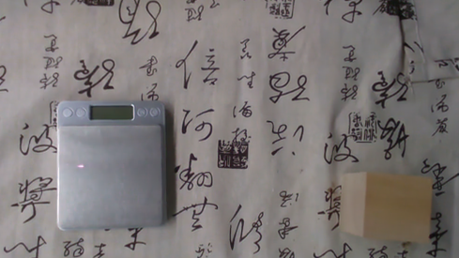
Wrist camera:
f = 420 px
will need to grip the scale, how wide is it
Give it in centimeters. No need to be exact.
10 centimeters
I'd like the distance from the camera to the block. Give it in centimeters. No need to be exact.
37 centimeters
